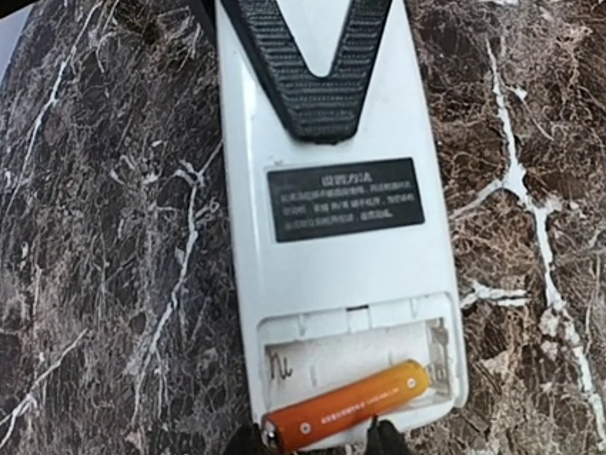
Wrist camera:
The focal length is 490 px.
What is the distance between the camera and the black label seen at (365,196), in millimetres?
Estimated at 114 millimetres.
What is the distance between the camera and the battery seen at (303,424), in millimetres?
Estimated at 98 millimetres.
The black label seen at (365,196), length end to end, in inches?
It measures roughly 1.4 inches.
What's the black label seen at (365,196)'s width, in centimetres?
Around 1.6 centimetres across.
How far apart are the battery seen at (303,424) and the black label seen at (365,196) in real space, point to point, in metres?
Roughly 0.054 metres.
